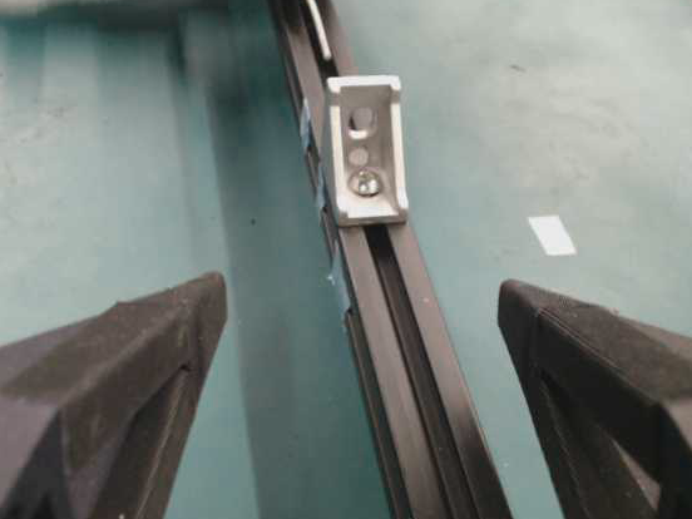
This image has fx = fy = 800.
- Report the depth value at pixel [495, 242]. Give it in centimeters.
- 26.2 cm.
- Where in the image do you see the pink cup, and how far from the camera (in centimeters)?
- Not in view.
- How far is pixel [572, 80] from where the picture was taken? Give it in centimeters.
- 33.0 cm.
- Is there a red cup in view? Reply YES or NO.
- NO.
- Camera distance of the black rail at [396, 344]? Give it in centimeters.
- 18.4 cm.
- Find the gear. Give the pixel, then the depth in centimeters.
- No gear visible.
